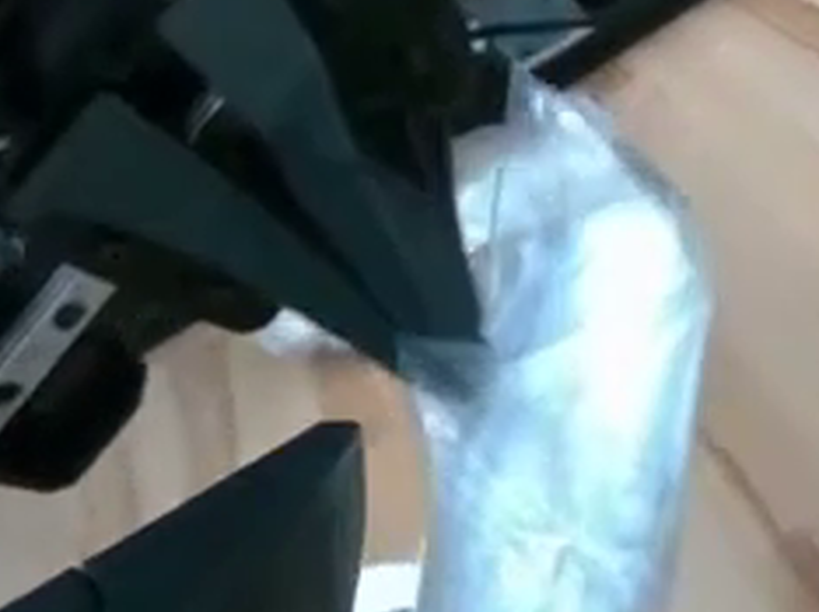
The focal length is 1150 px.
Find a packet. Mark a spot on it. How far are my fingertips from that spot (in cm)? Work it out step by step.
Where the fingertips would meet: at (688, 482), depth ~ 10.9 cm
Packet: at (568, 421), depth ~ 14.7 cm
Forward = object depth - fingertip depth = 14.7 - 10.9 = 3.8 cm
Right of the fingertips ~ -1.2 cm
Down from the fingertips ~ -0.1 cm
Distance = sqrt(forward**2 + right**2 + down**2) = sqrt(3.8**2 + (-1.2)**2 + (-0.1)**2) = 4.0 cm
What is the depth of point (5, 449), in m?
0.224
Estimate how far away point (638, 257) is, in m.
0.159
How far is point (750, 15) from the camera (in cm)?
60.0
